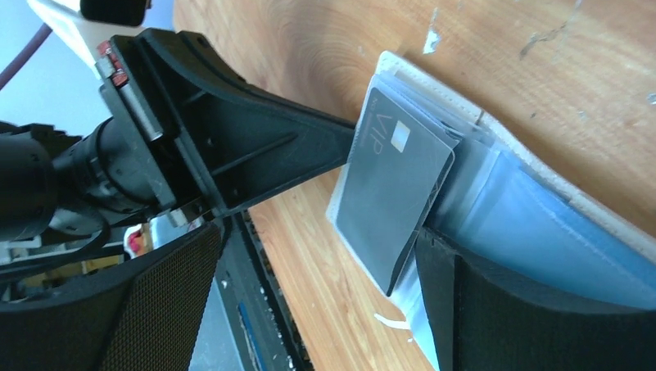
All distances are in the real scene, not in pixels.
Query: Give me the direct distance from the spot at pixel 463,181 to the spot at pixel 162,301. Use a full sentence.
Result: Measured point to point, the spot at pixel 463,181 and the spot at pixel 162,301 are 10.9 cm apart.
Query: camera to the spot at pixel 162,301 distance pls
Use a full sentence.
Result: Seen from the camera, the spot at pixel 162,301 lies at a depth of 9.8 cm.
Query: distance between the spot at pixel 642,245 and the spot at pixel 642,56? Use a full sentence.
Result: The 3D distance between the spot at pixel 642,245 and the spot at pixel 642,56 comes to 5.1 cm.
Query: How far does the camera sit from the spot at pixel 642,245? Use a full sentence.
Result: Judging by eye, the spot at pixel 642,245 is 9.5 cm from the camera.
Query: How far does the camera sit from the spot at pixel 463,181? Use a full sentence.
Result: Along the camera's viewing axis, the spot at pixel 463,181 is 13.2 cm out.
